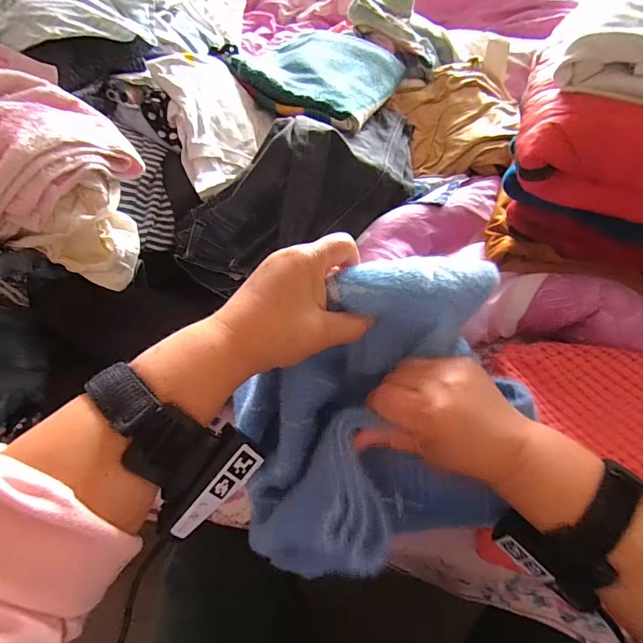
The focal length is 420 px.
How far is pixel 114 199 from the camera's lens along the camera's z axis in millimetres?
432

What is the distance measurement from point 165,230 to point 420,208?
32.7 cm

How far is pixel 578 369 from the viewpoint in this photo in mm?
449

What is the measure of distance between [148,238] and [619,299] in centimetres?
53.3

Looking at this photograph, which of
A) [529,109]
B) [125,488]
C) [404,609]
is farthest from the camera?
[404,609]

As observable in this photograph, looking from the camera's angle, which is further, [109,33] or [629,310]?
[109,33]

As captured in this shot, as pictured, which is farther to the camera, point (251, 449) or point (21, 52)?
point (21, 52)

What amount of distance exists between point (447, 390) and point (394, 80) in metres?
0.594

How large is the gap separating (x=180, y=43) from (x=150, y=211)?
0.941 ft

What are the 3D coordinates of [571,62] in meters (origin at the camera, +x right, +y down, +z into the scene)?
(0.216, -0.224, 0.363)

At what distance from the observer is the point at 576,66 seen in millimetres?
365

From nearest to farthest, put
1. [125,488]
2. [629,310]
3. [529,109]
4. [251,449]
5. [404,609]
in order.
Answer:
[125,488], [251,449], [529,109], [629,310], [404,609]

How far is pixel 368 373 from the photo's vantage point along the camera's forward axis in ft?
1.041

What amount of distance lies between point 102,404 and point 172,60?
52.8 centimetres

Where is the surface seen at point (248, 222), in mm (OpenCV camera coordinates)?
(-90, -123, 518)

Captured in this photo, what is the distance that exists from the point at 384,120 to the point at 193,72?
11.35 inches

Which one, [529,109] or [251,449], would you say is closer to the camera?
[251,449]

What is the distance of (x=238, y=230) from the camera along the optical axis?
1.703ft

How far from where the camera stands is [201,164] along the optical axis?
521 millimetres

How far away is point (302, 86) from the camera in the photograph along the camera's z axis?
0.601m

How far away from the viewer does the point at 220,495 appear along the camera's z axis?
250 millimetres

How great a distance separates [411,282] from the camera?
28.7 cm

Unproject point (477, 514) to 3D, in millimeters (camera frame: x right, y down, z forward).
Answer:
(123, 152, 330)
